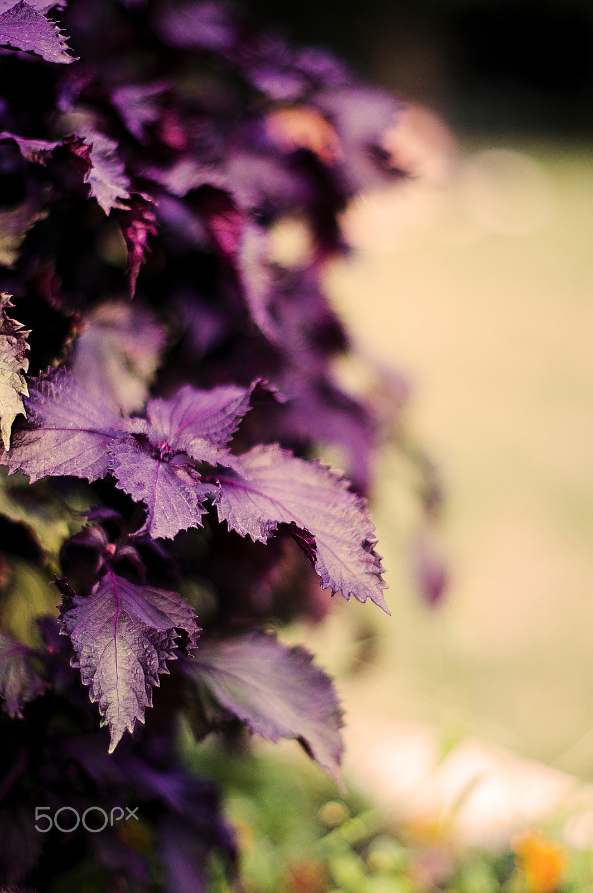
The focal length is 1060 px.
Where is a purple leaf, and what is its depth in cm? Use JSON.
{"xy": [123, 644], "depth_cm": 44.1}
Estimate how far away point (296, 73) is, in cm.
62.5
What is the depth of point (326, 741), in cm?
49.0
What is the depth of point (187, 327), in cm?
60.7
